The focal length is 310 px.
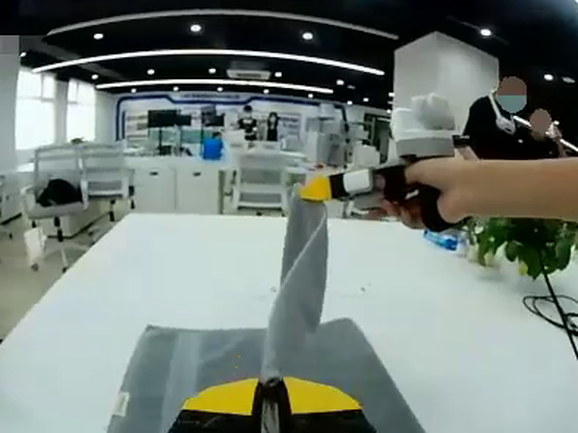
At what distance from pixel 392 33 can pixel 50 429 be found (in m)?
4.782

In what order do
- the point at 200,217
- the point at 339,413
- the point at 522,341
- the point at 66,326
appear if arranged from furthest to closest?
the point at 200,217, the point at 522,341, the point at 66,326, the point at 339,413

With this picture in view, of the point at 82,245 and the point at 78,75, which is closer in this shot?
the point at 82,245

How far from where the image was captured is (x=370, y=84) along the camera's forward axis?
6.044 metres

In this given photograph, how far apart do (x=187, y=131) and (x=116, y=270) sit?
214.44 inches

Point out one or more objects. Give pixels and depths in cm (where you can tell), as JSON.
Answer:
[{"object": "white table", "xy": [118, 322], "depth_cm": 45.7}, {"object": "grey towel", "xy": [264, 366]}]

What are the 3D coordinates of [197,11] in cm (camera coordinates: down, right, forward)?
(-271.3, -117.2, 331.1)

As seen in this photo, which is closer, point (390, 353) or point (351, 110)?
point (390, 353)

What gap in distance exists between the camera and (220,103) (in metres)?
5.756

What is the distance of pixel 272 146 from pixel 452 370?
3.300 metres

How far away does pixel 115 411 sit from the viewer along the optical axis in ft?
0.910

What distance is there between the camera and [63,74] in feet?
15.472

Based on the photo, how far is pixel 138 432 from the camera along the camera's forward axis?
258 millimetres

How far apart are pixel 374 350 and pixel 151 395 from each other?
0.345 meters

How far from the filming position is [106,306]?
49.6 centimetres

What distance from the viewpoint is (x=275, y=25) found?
412.4 centimetres

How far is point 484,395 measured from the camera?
0.341 metres

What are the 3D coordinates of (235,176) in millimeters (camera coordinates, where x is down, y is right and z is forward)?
(-378, -505, 2912)
